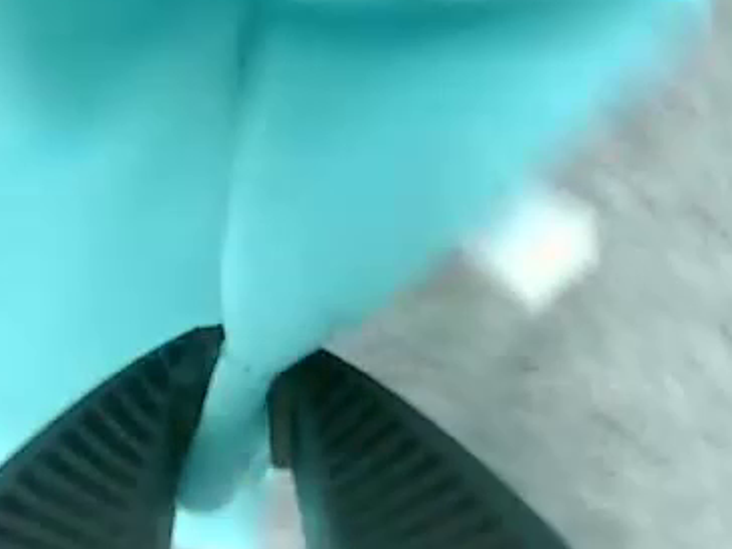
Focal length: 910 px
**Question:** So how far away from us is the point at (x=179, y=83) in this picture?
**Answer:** roughly 18.9 centimetres

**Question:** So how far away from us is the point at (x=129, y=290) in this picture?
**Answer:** roughly 20.2 centimetres

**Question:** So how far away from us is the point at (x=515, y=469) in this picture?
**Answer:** roughly 23.6 centimetres

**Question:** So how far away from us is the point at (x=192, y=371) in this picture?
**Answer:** roughly 12.2 centimetres

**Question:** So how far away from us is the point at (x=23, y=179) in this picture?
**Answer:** roughly 19.4 centimetres

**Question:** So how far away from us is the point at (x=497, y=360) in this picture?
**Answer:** roughly 22.7 centimetres

